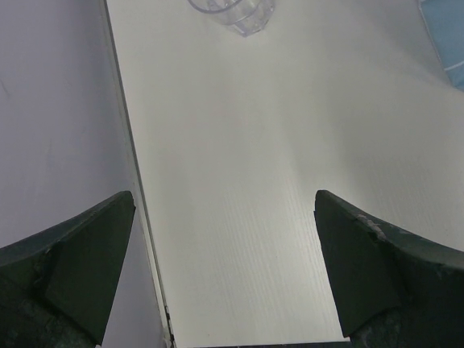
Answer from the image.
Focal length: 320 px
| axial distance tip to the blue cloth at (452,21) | 207 millimeters |
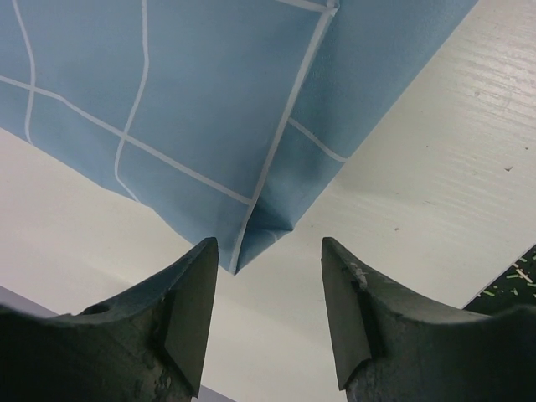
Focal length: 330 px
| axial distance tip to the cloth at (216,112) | 53 millimeters |
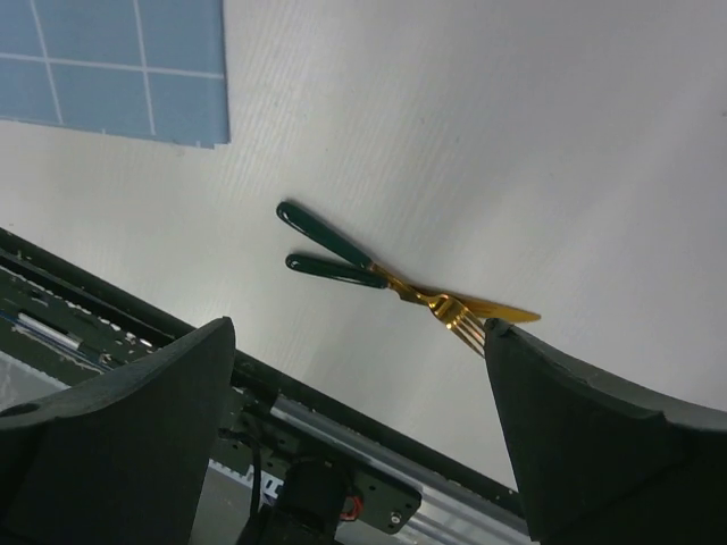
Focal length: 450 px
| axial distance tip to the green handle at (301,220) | 157 millimeters |
